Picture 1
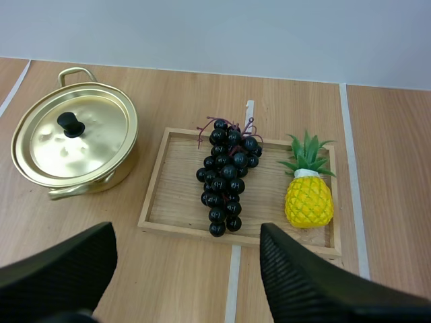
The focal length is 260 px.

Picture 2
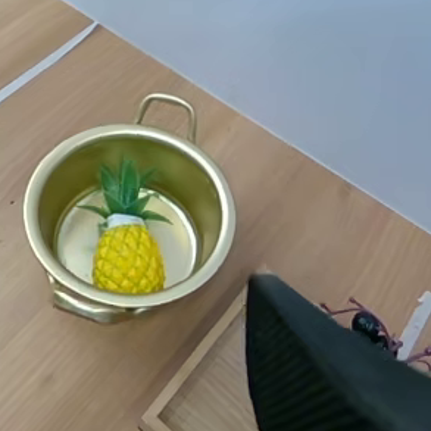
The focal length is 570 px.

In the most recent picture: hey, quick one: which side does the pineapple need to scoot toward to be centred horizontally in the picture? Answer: right
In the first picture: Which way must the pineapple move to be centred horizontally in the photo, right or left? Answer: left
